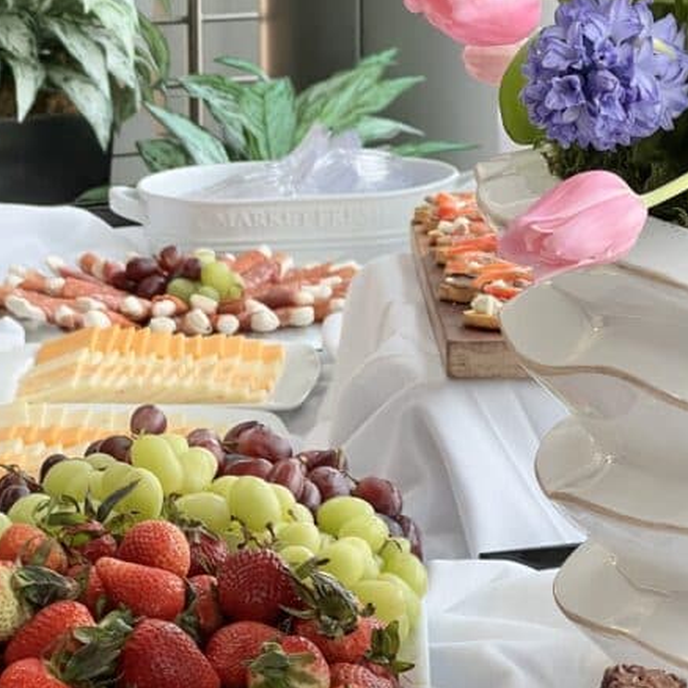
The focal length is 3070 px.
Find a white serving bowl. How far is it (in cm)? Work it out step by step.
Location: (286, 217)
Edges: (117, 211), (457, 178)
Size in the image = √((457 - 117)² + (211 - 178)²) = 342 px
True size ≈ 33.4 cm
Depth = focal length · true size / size in the image = 3070 · 33.4 / 342 = 299.8 cm
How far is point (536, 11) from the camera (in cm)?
127.4
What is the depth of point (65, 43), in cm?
346.1
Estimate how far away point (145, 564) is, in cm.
147.4
